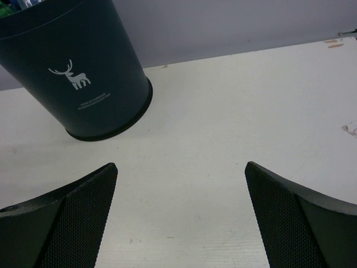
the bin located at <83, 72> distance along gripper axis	22.7cm
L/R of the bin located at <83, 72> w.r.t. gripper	Left
